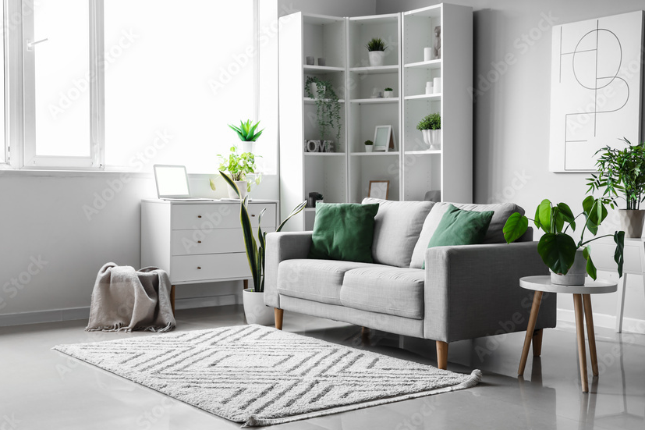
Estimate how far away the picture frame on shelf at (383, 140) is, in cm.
600.8
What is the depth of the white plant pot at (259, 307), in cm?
484.0
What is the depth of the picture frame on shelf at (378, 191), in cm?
605.1
